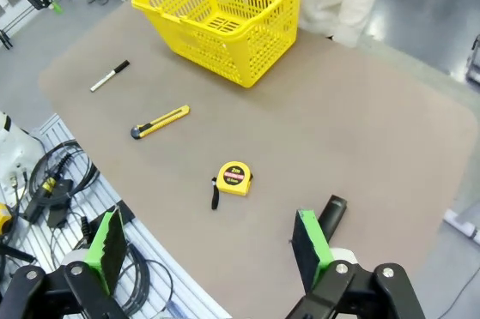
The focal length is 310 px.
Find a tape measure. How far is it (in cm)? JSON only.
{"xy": [234, 177], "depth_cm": 54.7}
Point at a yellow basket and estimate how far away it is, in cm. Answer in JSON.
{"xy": [223, 10], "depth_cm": 85.6}
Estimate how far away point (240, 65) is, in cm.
60.1
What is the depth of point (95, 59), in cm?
94.6
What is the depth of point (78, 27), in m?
3.156
